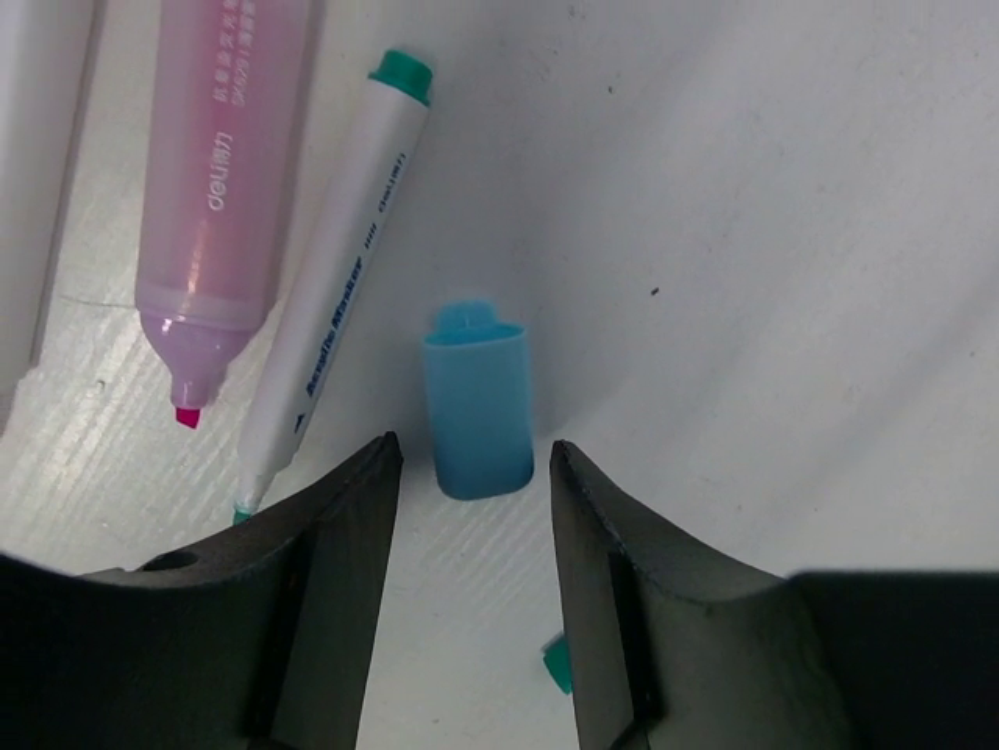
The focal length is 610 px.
<question>How far left or right should I steer the arm to line up with the teal cap @ 400,71 (centimetres)?</question>
<answer>left by 1.3 cm</answer>
<question>Q: how far are the fingertips from the blue cap @ 476,358?
A. 3.0 cm B. 1.4 cm</question>
<answer>A</answer>
<question>how far do I still have to push forward to be even with the teal cap @ 400,71
A. 3.7 cm B. 1.8 cm</question>
<answer>A</answer>
